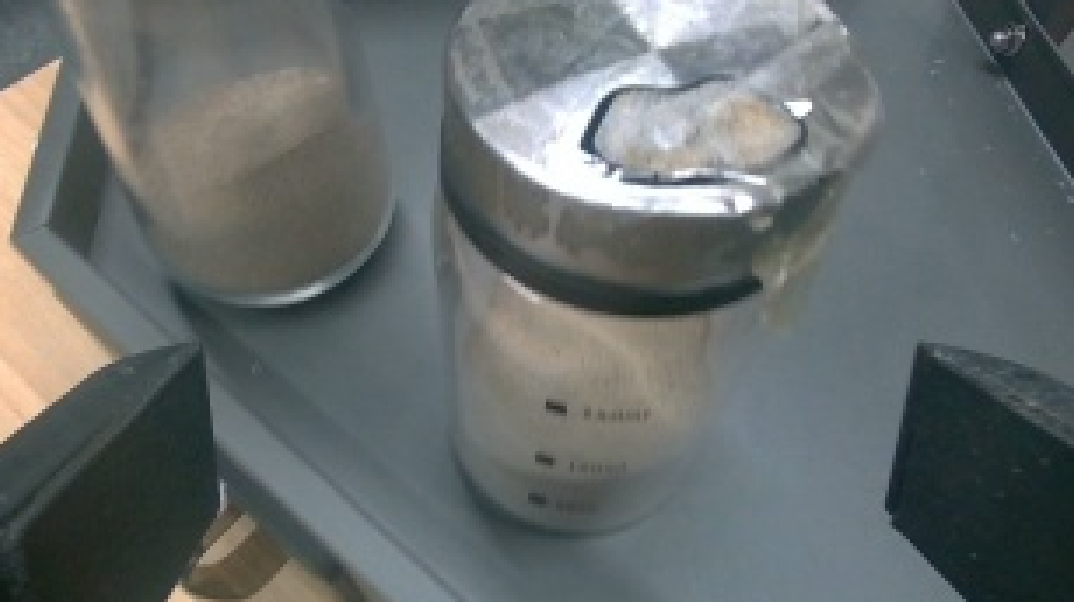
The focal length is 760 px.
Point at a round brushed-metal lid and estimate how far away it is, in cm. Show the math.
Position in the image: (620, 232)
Edge pixels: (447, 116), (870, 135)
Size in pixels = √((870 − 447)² + (135 − 116)²) = 423 px
Physical size ≈ 4.9 cm
Distance = focal length × physical size ÷ size in pixels = 760 × 4.9 ÷ 423 = 8.8 cm
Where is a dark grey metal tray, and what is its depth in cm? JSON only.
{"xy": [862, 600], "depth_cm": 16.1}
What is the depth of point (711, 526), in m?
0.170
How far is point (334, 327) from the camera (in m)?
0.198
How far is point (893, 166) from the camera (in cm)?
22.5
